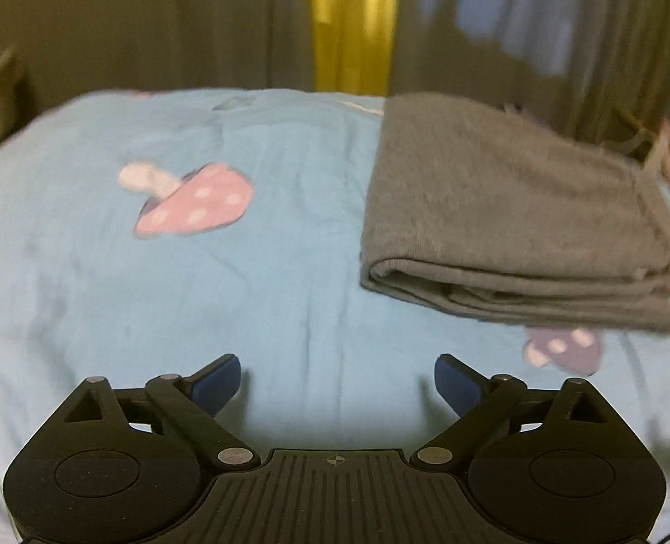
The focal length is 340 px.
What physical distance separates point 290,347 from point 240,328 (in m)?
0.033

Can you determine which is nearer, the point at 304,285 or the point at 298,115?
the point at 304,285

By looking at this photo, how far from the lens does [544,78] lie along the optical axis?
0.965 m

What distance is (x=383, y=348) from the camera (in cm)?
20.1

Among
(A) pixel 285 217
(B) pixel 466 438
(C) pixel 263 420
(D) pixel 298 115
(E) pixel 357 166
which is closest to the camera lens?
(B) pixel 466 438

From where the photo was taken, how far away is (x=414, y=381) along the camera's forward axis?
188 millimetres

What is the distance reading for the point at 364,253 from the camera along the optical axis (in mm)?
210

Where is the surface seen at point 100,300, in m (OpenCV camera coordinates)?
(-0.170, 0.020, 0.201)

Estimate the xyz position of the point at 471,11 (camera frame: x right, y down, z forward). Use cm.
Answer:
(45.1, -86.3, 79.4)

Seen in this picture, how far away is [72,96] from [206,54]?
2.020 ft

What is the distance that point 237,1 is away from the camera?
2.561ft

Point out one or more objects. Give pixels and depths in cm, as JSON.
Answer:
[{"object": "light blue bedsheet", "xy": [225, 285], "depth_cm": 21.8}, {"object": "yellow strip", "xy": [351, 31], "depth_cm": 89.4}]

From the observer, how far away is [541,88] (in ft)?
3.280

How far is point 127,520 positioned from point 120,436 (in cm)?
2.5

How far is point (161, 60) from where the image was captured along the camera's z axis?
890 millimetres

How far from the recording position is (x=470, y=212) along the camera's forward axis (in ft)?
0.781

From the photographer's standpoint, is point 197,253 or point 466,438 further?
point 197,253

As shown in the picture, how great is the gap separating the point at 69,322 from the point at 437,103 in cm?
38.9
